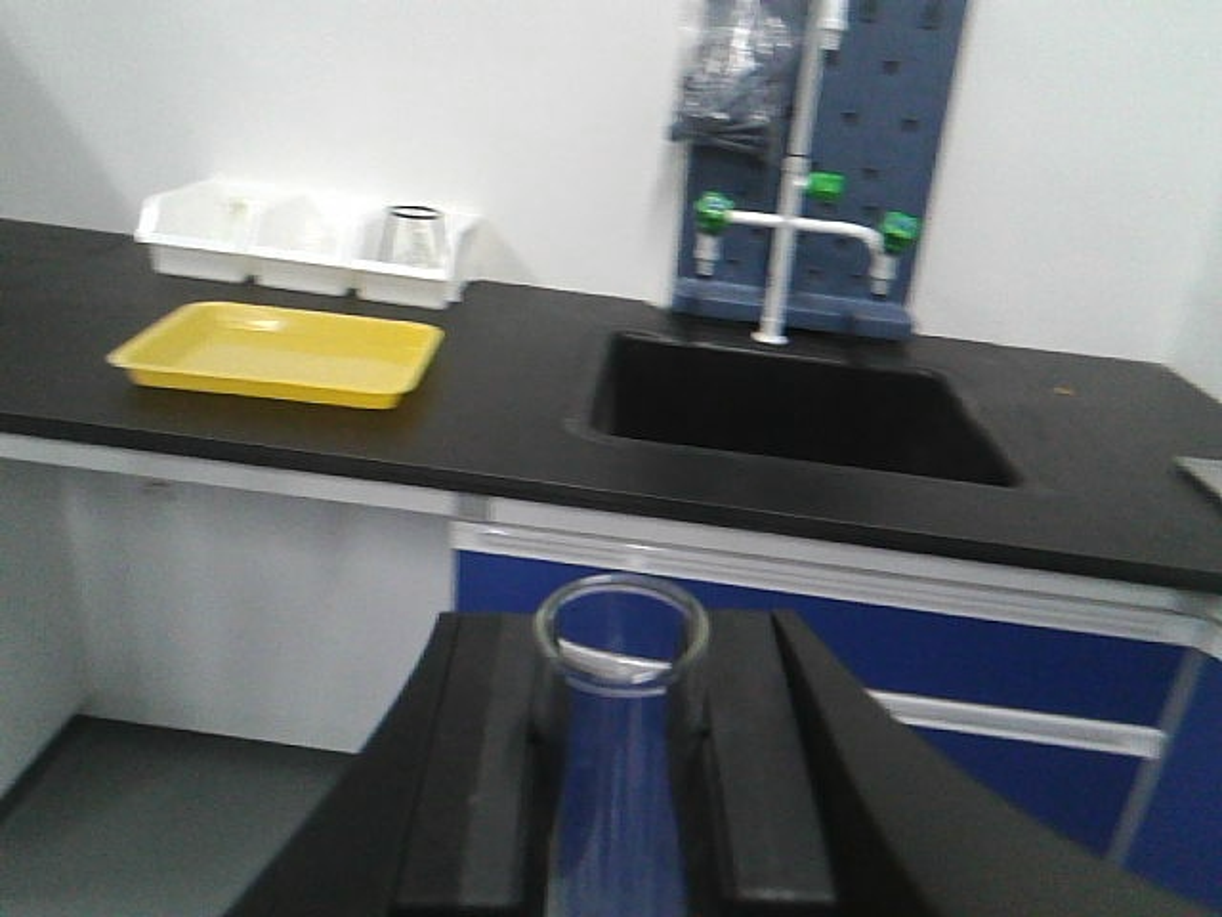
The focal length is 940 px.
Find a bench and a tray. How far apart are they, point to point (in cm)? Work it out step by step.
Bench: pixel (476, 411), depth ≈ 110.2 cm
Tray: pixel (270, 352), depth ≈ 120.2 cm
Difference across the image ≈ 28.6 cm
Depth difference = 120.2 − 110.2 = 10.0 cm
Distance = √(difference across the image² + depth difference²) = √(28.6² + 10.0²) = 30.3 cm
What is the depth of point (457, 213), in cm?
160.0
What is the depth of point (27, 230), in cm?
160.6
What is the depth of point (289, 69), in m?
1.532
